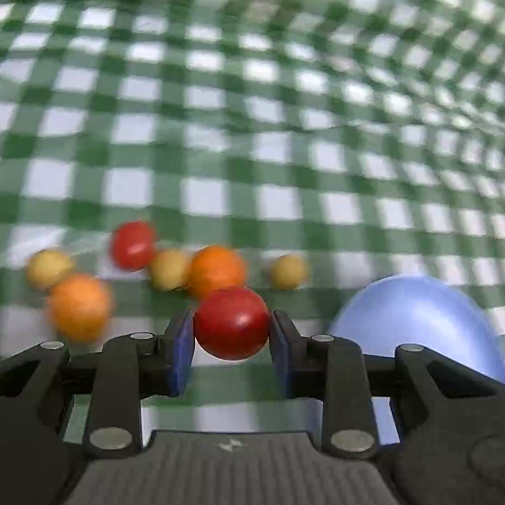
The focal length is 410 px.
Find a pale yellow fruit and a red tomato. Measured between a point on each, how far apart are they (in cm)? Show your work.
Pale yellow fruit: at (50, 266), depth ≈ 23.2 cm
Red tomato: at (231, 323), depth ≈ 13.5 cm
Offset across the image ≈ 11.2 cm
Depth offset = 23.2 − 13.5 = 9.7 cm
Distance = √(offset across the image² + depth offset²) = √(11.2² + 9.7²) = 14.8 cm
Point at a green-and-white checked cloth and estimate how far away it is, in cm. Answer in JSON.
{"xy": [372, 63], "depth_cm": 52.3}
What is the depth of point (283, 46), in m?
0.475
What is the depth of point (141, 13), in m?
0.428
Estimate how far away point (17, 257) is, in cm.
24.5
